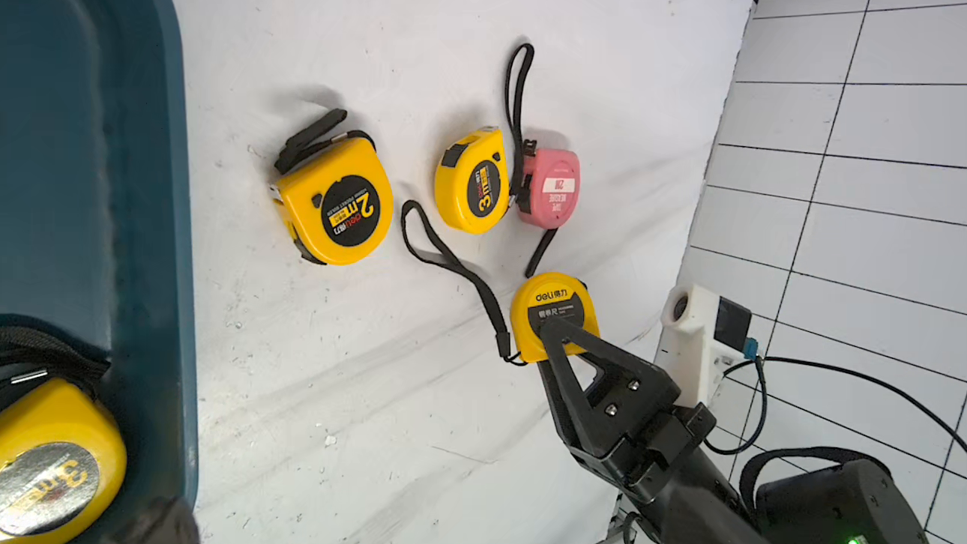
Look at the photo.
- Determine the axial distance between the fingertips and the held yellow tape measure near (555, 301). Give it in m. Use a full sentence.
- The fingertips would come level with the held yellow tape measure near (555, 301) after a forward move of 0.213 meters.
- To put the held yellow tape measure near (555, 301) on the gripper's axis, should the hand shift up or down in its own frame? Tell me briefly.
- The gripper should go down.
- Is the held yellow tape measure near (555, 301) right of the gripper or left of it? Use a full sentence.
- To line up with the held yellow tape measure near (555, 301), the gripper must shift right.
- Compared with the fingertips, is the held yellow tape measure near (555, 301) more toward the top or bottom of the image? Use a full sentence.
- The held yellow tape measure near (555, 301) is nearer the top of the image than the fingertips.
